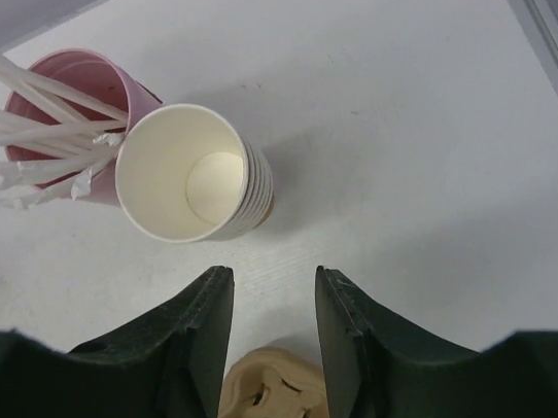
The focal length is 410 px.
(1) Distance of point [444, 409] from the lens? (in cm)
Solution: The camera sees point [444, 409] at a depth of 4.8 centimetres.
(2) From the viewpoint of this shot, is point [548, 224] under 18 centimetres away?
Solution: no
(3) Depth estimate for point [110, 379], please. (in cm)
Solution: In this image, the depth of point [110, 379] is roughly 4.5 centimetres.
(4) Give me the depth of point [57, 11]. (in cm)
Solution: The estimated depth of point [57, 11] from the camera is 48.0 centimetres.
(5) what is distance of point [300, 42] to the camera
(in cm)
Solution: In this image, the depth of point [300, 42] is roughly 42.6 centimetres.
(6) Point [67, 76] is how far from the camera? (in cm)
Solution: Relative to the camera, point [67, 76] sits at a depth of 31.7 centimetres.
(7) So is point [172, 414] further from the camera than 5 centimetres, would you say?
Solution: yes
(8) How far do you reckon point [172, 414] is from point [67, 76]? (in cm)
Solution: Going straight from point [172, 414] to point [67, 76] covers 32.1 centimetres.
